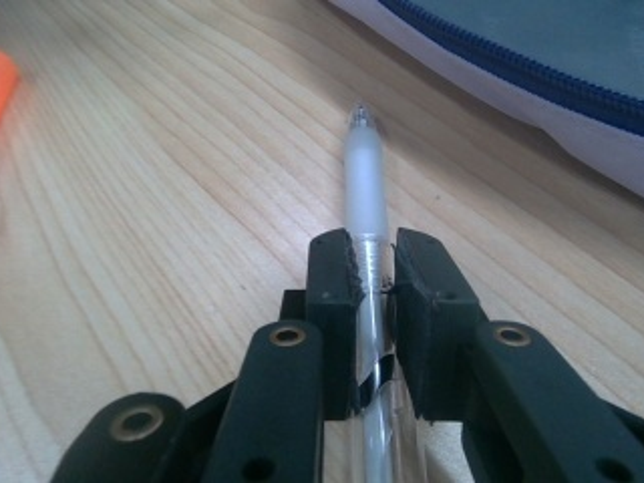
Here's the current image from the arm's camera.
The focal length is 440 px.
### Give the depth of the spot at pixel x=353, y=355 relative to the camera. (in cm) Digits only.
7.6

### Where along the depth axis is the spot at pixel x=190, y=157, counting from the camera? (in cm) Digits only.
14.5

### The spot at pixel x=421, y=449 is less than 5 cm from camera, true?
No.

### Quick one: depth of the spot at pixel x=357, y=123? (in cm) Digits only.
13.8

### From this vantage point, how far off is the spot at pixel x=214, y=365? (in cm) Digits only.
10.7

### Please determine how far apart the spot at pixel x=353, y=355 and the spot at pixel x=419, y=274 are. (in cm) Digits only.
1.9

